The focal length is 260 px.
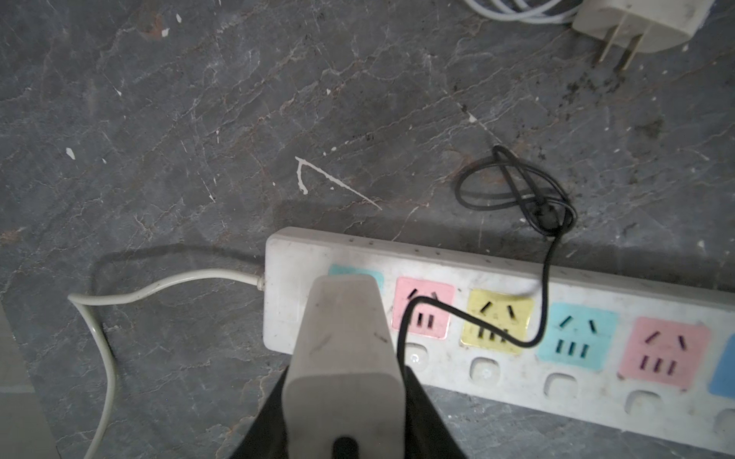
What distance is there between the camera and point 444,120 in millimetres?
162

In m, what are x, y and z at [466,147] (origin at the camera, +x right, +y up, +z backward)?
(0.073, 0.049, -0.162)

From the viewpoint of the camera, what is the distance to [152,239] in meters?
0.22

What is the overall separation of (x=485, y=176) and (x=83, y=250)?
0.34 metres

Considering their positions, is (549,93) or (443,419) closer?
(549,93)

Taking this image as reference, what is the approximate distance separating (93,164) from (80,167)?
15 mm

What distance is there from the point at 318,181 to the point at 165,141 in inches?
4.95

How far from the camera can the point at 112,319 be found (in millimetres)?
241

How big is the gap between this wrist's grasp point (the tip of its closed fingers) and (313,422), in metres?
0.03

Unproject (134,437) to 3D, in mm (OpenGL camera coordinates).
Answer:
(-222, -201, -264)

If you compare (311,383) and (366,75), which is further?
(366,75)

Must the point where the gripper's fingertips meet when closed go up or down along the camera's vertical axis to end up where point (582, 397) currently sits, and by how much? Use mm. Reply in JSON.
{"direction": "down", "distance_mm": 39}

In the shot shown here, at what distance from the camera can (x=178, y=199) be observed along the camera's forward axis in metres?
0.21

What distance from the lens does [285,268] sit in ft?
0.54

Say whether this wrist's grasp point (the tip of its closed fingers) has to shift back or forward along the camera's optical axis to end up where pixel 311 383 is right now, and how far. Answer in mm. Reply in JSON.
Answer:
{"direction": "back", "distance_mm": 29}

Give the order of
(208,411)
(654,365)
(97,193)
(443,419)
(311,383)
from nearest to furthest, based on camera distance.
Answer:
(311,383) < (654,365) < (443,419) < (97,193) < (208,411)

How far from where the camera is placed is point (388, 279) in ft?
0.51

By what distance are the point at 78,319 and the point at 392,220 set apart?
1.030 ft

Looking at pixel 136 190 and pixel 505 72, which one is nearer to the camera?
pixel 505 72

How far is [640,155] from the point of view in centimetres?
14.7

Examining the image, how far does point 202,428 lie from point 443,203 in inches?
11.42

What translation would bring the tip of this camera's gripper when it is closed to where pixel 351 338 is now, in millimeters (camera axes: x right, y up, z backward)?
(1, 20, 17)

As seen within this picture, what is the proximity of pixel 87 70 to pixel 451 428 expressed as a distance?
38.5cm

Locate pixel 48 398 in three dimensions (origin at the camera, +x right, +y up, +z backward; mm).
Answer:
(-329, -173, -278)

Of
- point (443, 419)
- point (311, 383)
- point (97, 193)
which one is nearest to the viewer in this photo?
point (311, 383)

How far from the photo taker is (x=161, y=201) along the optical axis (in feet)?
0.69

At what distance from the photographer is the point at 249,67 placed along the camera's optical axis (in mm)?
178
